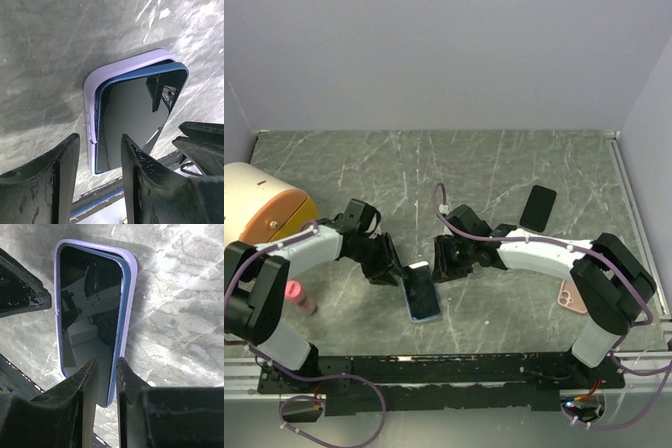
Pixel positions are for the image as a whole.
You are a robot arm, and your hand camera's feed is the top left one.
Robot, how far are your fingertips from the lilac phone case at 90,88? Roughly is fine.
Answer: 4 cm
